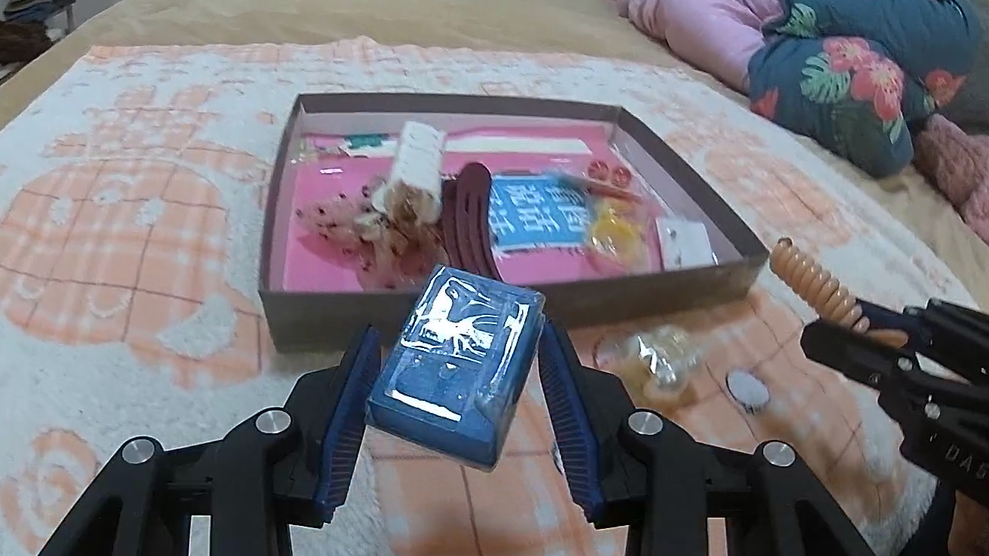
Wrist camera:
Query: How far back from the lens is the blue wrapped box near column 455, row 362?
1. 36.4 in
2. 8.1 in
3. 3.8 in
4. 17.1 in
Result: 3.
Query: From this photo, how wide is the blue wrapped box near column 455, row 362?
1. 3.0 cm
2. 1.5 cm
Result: 1.
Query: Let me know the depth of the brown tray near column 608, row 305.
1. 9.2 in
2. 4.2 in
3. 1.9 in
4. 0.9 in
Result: 1.
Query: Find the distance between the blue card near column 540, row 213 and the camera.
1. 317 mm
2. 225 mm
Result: 1.
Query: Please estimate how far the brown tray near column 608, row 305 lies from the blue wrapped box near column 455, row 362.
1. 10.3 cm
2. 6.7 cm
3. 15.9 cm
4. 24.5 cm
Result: 3.
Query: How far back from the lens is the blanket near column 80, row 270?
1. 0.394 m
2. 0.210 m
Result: 2.
